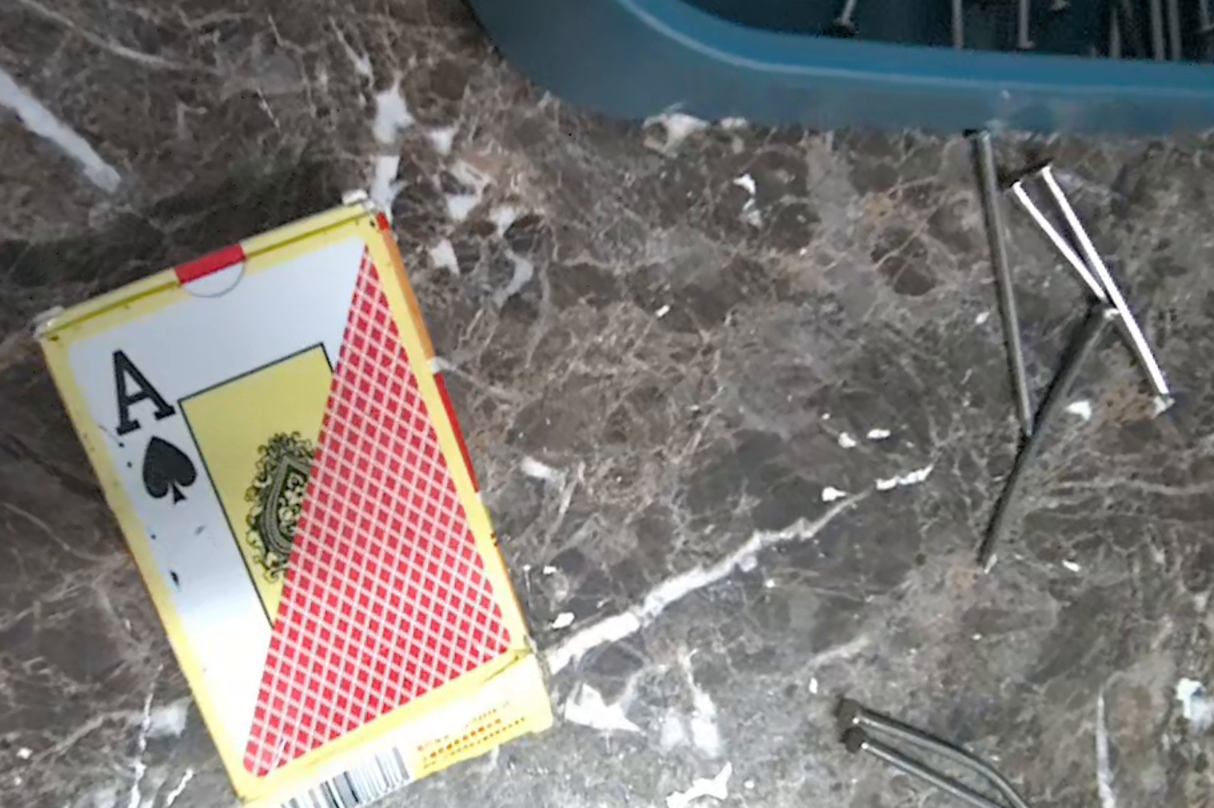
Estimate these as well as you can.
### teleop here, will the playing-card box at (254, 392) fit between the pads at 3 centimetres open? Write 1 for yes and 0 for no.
0

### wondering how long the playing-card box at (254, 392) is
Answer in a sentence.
The longest visible dimension of the playing-card box at (254, 392) is 10.3 centimetres.

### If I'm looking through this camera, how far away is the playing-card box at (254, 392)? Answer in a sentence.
The range from the camera to the playing-card box at (254, 392) is 16.8 centimetres.

